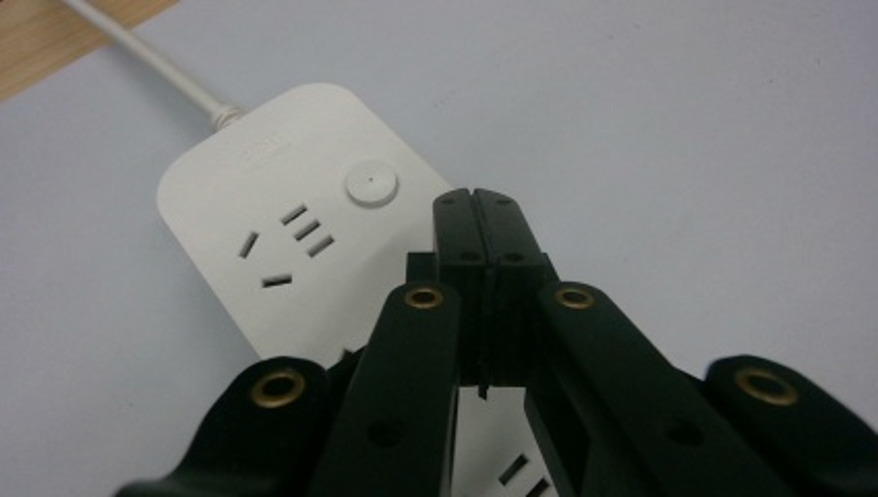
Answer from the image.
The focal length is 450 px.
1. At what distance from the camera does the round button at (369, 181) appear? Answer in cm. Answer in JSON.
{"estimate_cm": 12.6}
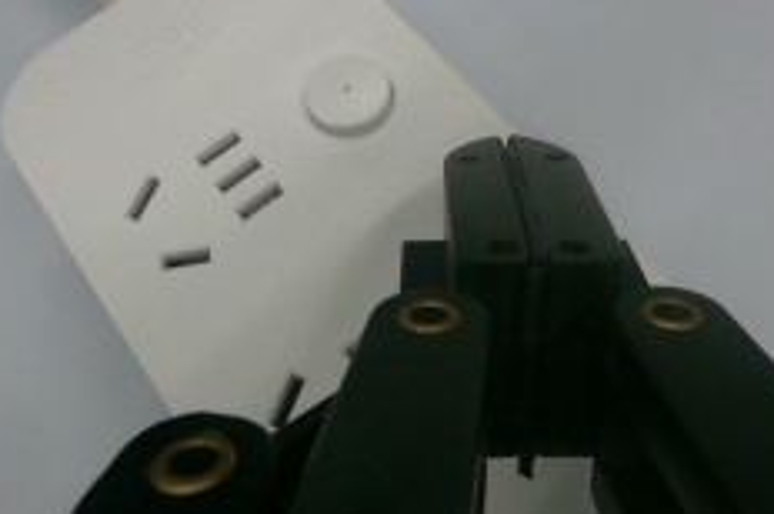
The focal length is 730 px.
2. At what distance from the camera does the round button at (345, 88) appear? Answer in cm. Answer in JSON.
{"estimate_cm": 12.0}
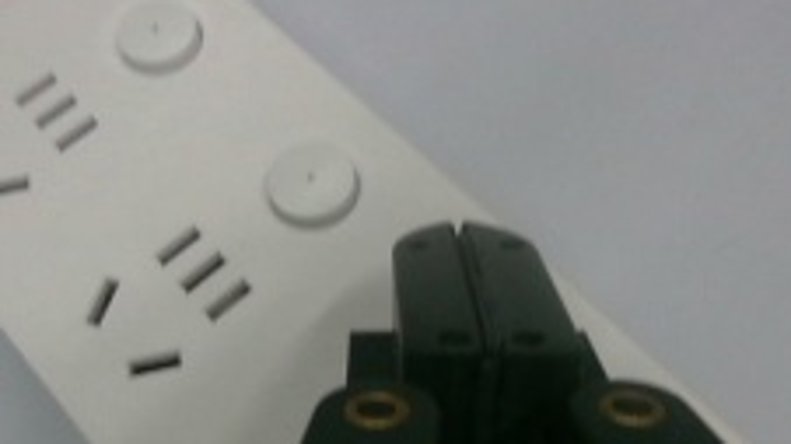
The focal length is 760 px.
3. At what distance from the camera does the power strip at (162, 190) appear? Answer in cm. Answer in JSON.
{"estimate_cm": 12.3}
